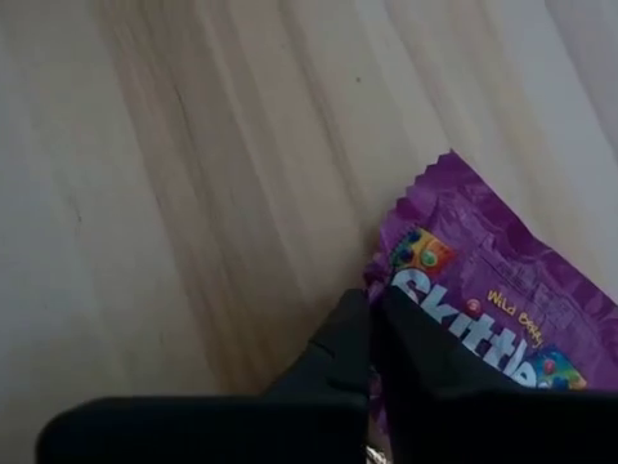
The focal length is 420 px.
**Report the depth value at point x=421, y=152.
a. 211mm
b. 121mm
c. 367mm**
b. 121mm

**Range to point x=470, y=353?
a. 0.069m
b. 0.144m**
a. 0.069m

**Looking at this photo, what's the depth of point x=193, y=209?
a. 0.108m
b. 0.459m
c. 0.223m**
a. 0.108m

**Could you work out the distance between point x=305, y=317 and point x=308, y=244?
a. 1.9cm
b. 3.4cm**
a. 1.9cm

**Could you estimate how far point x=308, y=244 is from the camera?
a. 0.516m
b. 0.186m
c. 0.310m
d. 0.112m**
d. 0.112m

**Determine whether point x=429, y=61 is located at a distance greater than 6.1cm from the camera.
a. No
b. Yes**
b. Yes

